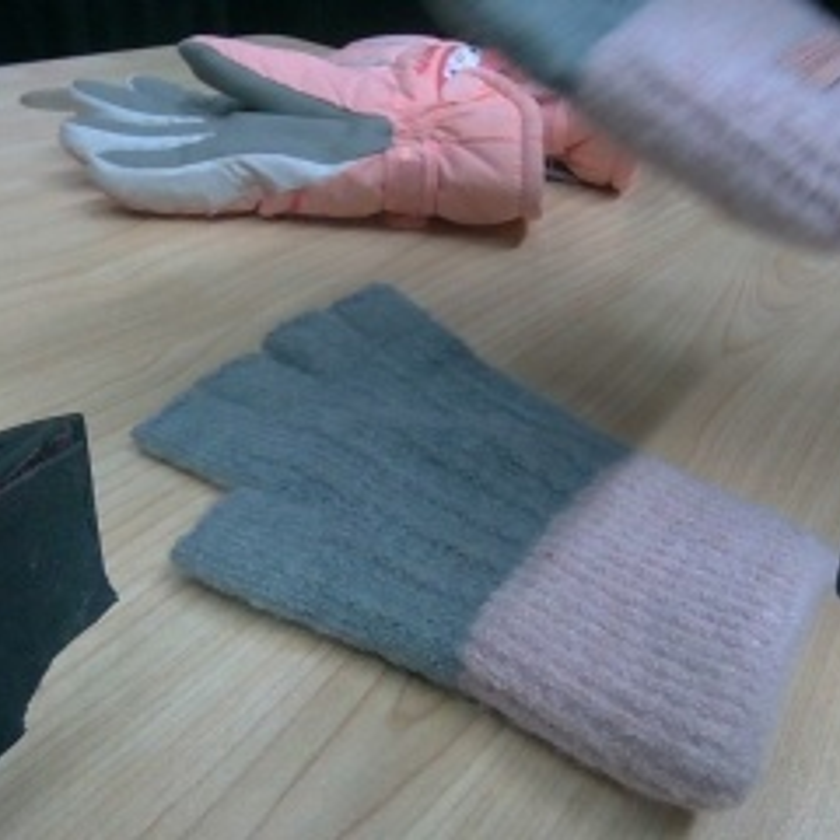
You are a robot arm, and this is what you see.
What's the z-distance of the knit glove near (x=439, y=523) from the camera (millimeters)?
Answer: approximately 170 mm
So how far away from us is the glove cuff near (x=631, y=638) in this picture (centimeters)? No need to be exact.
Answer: approximately 14 cm
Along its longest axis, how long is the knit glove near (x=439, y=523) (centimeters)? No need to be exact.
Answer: approximately 15 cm
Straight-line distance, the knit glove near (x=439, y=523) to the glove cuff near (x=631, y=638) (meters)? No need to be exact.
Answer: approximately 0.05 m
